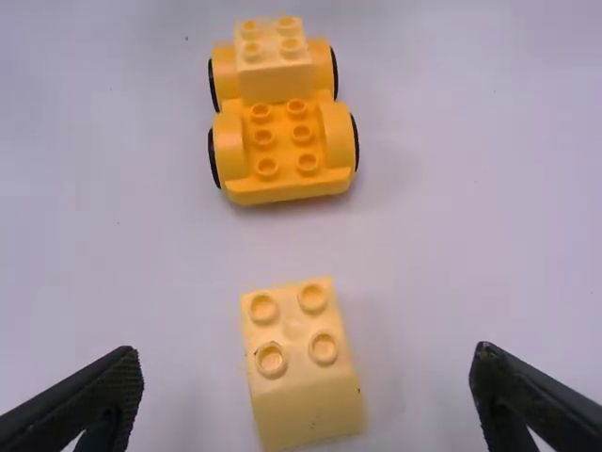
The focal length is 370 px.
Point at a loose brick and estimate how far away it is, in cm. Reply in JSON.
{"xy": [298, 363], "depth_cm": 11.1}
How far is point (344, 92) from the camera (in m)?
0.20
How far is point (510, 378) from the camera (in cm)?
7.7
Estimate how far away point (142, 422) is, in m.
0.12
